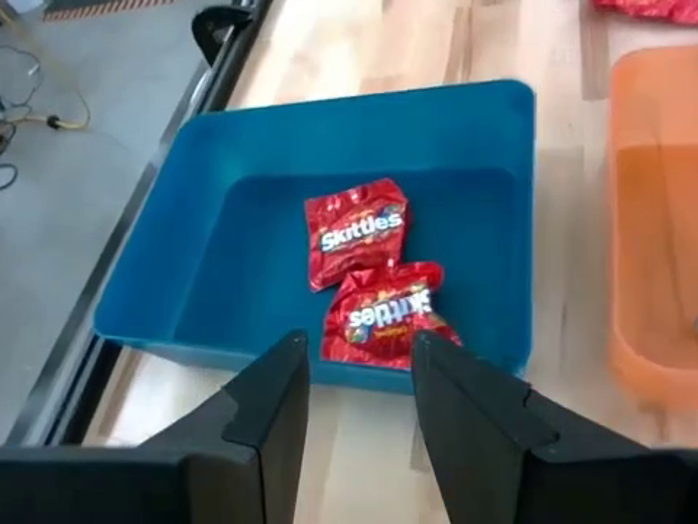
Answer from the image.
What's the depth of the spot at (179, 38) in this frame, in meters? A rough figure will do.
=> Roughly 2.36 m
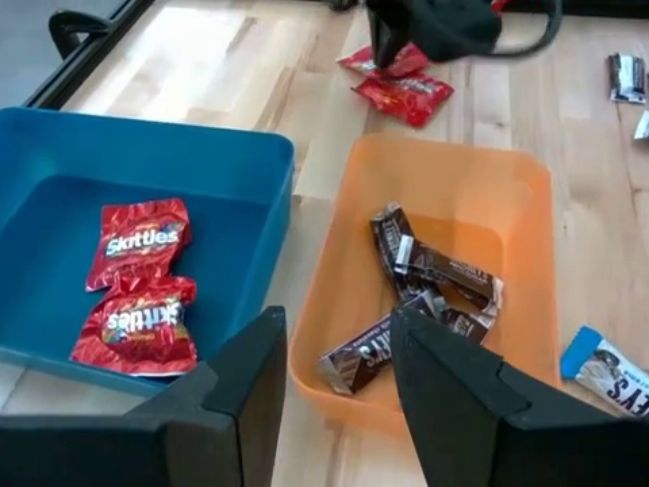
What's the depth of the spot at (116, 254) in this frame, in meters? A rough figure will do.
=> Roughly 0.31 m
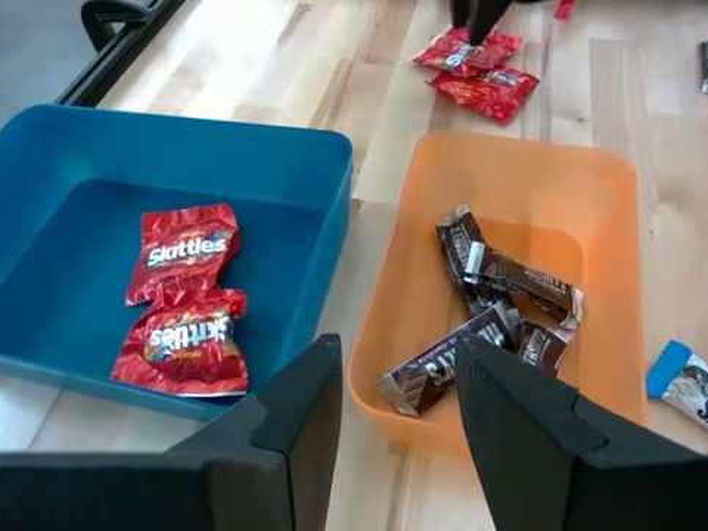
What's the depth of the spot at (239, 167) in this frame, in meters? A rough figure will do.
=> Roughly 0.35 m
